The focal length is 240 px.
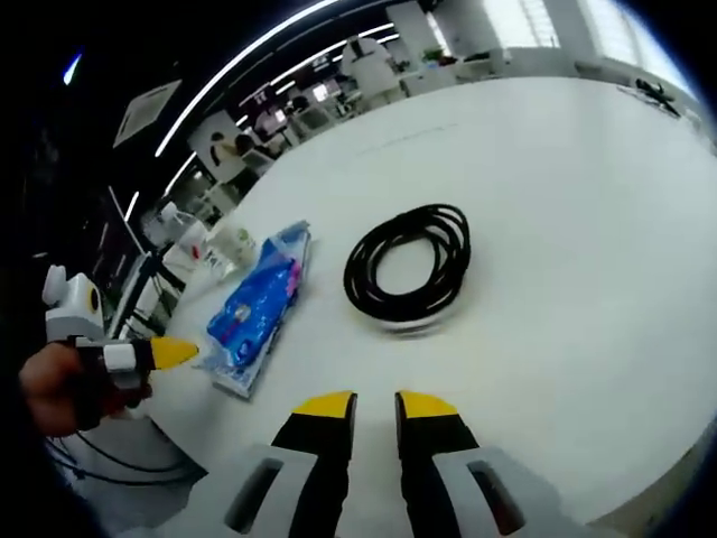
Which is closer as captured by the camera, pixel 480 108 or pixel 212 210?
pixel 480 108

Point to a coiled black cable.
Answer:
(409,263)

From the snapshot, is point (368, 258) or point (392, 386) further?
point (368, 258)

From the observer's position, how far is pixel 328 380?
0.167 metres

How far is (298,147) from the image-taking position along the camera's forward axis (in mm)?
978

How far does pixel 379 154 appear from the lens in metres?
0.418

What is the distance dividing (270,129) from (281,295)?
372.1cm

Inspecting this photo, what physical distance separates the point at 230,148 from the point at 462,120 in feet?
10.185

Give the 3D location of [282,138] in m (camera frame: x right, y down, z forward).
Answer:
(-1.294, -2.134, 2.955)

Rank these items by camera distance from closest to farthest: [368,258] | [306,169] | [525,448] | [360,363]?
[525,448], [360,363], [368,258], [306,169]

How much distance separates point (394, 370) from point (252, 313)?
0.168 metres

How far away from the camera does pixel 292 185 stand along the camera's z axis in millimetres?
538

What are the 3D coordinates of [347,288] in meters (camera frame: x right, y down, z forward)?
(-0.017, 0.007, 0.191)

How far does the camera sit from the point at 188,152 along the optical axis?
9.808ft

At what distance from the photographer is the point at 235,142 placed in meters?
2.138

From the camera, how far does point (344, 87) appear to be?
242.1 centimetres

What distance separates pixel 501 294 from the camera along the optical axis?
5.83 inches

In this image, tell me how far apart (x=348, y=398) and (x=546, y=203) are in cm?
23.2

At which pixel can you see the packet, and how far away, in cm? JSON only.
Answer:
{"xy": [252, 308], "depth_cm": 23.7}
